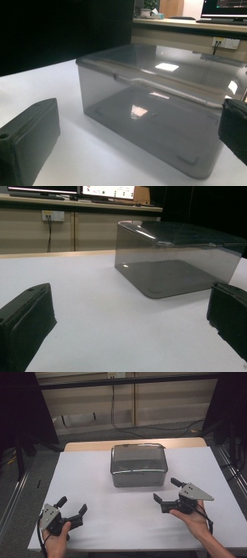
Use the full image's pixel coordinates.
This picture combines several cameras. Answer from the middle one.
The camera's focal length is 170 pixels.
The distance of the box at pixel (177,257) from the spot at pixel (117,342) is about 16.1 centimeters.
The distance separating the spot at pixel (129,311) and the spot at pixel (97,195) is roughly 173.4 centimeters.
For the spot at pixel (97,195) versus the box at pixel (177,257), the deeper object is the spot at pixel (97,195).
The spot at pixel (117,342) lies at roughly 20.2 centimeters from the camera.
